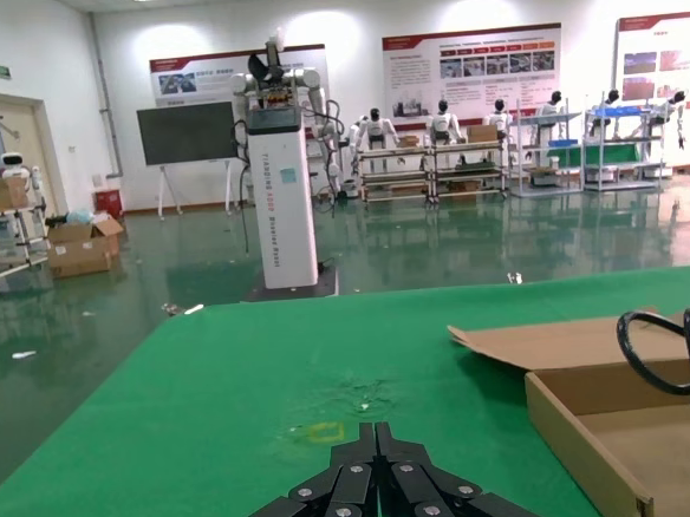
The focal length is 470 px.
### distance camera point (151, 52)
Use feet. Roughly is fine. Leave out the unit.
21

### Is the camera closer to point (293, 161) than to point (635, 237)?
Yes.

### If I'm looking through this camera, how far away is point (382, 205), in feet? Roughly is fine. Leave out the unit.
18

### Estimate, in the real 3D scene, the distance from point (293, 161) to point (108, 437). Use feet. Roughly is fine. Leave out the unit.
8

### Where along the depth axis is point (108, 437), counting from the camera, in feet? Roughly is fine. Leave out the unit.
2

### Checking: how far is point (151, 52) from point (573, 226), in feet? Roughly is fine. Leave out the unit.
19

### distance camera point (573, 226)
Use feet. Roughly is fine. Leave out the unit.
14

